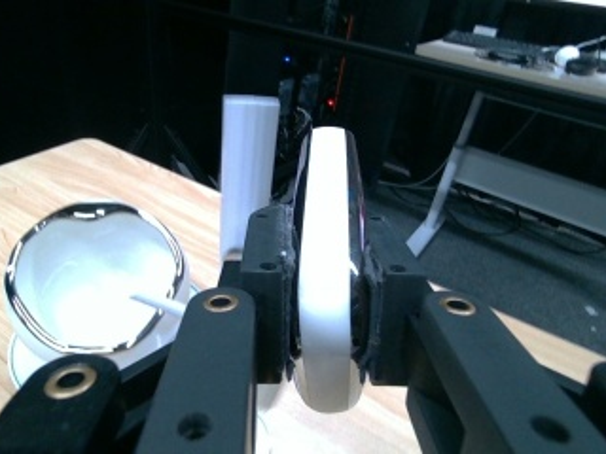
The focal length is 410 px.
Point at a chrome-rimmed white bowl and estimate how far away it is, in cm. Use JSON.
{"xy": [99, 254], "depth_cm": 35.3}
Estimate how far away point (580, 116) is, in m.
0.83
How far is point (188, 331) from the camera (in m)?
0.07
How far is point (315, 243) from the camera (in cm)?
8.7
